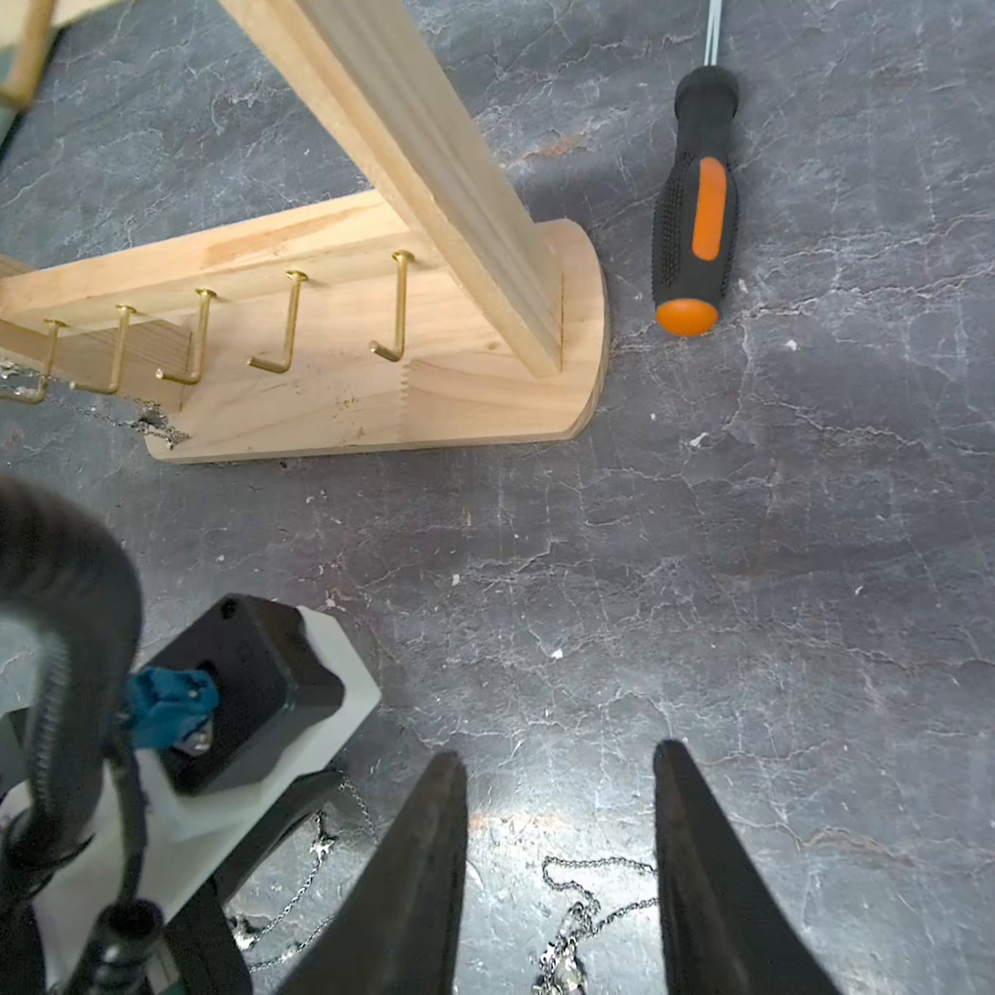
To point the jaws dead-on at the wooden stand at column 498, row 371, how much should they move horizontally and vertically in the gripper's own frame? Left 26 mm, up 21 mm
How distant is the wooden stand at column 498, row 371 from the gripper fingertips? Around 173 mm
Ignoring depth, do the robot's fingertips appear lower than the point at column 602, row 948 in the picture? No
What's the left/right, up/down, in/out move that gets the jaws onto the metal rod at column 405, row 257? Left 47 mm, up 69 mm, forward 118 mm
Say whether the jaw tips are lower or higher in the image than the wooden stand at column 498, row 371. Lower
